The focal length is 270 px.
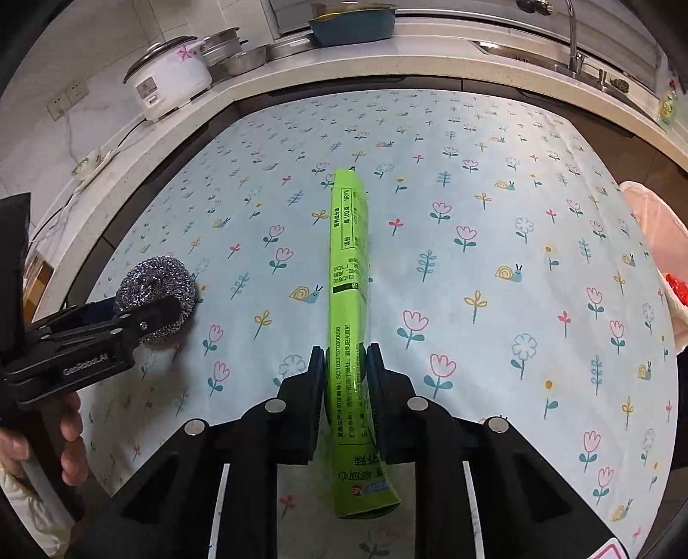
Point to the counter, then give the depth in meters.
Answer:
[387, 64], 0.345 meters

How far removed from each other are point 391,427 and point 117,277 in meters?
0.367

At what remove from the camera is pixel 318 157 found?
26.9 cm

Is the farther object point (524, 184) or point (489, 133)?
point (489, 133)

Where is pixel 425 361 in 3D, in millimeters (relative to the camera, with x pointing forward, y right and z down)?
(133, 42, 38)

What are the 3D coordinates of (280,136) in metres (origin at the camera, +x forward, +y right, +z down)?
(0.336, -0.095, -0.223)

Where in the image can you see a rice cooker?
[171, 77]

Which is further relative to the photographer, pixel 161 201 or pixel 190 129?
pixel 190 129

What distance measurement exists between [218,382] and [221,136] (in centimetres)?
50.0

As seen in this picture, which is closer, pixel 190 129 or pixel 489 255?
pixel 489 255

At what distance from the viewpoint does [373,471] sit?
0.077 metres

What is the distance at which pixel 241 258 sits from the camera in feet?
0.675

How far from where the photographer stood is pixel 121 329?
103mm

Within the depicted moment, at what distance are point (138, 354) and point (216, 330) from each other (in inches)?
3.76

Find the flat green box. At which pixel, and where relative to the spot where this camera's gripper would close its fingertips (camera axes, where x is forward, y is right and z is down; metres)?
(349, 275), offset (-0.021, 0.001, -0.042)

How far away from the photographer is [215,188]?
290mm

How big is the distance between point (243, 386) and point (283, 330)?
0.145 feet

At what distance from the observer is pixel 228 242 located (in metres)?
0.222

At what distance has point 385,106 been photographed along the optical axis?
12.92 inches

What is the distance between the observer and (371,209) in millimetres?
203
